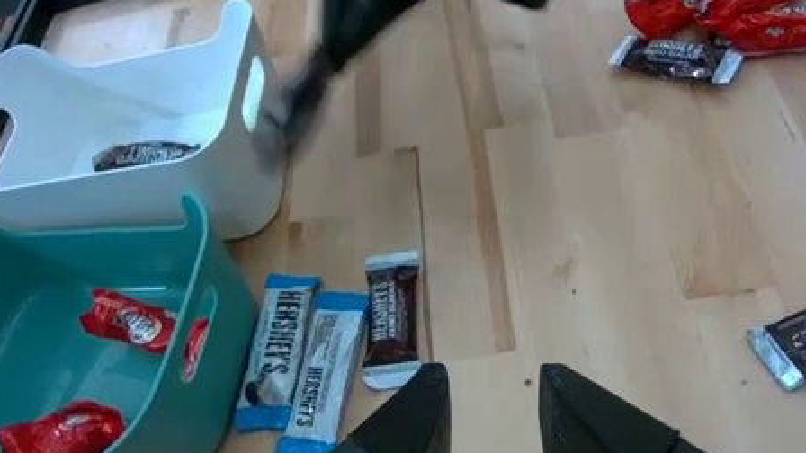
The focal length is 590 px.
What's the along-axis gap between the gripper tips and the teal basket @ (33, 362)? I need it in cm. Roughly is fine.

22 cm

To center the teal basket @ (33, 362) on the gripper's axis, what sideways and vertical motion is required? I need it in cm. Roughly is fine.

left: 26 cm and down: 11 cm

